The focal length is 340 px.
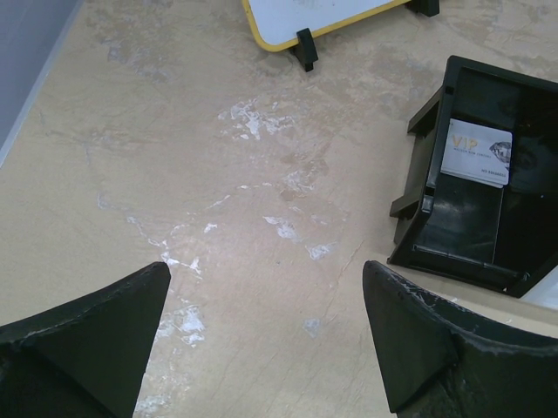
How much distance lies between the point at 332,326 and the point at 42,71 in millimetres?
399

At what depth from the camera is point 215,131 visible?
1.133ft

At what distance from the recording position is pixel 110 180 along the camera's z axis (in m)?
0.33

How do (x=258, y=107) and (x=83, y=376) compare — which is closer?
(x=83, y=376)

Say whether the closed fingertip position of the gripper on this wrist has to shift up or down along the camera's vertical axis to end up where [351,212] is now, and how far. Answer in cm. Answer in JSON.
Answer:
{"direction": "up", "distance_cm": 2.5}

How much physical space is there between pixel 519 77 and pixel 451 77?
0.07 meters

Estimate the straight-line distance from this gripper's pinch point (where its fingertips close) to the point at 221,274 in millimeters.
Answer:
181

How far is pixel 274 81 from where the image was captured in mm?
358

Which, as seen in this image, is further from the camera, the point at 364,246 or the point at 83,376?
the point at 364,246

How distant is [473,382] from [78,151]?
0.38 meters

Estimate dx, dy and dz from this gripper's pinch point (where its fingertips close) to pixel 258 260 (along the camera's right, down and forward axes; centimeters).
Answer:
(-1.5, 2.2, 17.4)

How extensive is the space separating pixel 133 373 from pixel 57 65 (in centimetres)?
37.1

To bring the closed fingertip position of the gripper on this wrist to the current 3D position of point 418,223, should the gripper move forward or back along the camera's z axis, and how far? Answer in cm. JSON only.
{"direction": "forward", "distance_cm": 11.7}

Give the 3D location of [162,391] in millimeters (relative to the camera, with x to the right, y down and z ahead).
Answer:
(-107, 160, 299)

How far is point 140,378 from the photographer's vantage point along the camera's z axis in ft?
0.39

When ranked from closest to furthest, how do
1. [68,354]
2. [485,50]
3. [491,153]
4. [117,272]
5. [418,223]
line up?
[68,354] → [418,223] → [117,272] → [491,153] → [485,50]

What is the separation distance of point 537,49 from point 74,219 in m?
0.53

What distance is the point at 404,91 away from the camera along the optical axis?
362mm

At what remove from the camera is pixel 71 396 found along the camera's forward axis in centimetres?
7.8

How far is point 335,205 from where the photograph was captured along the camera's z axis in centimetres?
33.5

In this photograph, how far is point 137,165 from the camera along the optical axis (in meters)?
0.34

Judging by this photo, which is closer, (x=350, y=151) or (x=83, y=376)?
(x=83, y=376)

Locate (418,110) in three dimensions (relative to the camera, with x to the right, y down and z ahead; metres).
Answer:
(0.143, -0.108, 0.358)

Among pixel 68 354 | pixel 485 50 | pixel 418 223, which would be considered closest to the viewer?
pixel 68 354

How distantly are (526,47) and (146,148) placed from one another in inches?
16.91

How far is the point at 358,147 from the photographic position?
347mm

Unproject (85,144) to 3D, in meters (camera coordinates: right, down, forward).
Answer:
(-0.199, -0.068, 0.339)
